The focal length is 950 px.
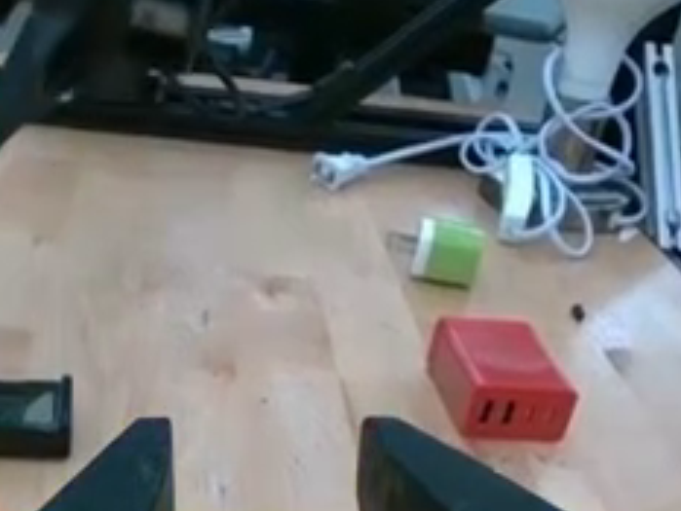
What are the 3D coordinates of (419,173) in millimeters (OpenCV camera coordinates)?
(52, -57, 691)

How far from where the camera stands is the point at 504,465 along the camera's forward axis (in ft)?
1.301

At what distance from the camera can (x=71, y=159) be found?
2.013 ft

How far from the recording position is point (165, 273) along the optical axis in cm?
49.2

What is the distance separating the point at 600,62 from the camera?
2.097 ft

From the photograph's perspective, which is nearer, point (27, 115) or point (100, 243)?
point (27, 115)

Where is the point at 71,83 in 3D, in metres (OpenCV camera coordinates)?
(-0.104, -0.067, 0.356)

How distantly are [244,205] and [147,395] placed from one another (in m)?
0.220

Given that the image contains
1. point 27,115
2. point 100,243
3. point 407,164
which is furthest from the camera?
point 407,164

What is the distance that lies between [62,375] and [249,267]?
150 mm

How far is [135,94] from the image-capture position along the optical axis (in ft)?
2.215

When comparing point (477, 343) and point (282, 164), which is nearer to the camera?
point (477, 343)

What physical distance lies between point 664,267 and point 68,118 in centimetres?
40.5

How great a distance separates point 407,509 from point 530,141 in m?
0.576

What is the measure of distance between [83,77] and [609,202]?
0.400 meters

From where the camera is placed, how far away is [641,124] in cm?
66.5

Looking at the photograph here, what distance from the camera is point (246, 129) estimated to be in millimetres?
685

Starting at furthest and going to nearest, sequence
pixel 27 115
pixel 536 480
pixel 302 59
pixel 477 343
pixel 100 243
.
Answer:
pixel 302 59 → pixel 100 243 → pixel 477 343 → pixel 536 480 → pixel 27 115

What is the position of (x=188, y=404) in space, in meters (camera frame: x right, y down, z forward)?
(-0.064, 0.062, 0.390)

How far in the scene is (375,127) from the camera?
710 mm

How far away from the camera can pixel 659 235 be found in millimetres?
650

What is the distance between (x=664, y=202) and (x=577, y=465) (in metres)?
0.298
